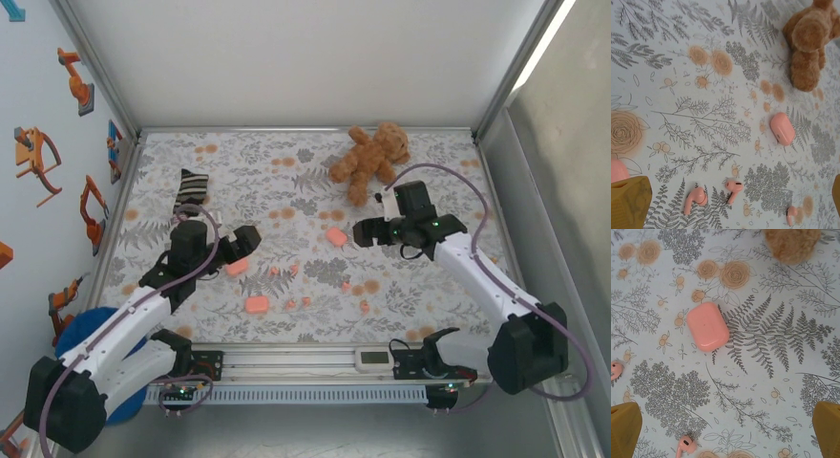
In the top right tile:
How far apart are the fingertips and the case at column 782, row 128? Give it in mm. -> 252
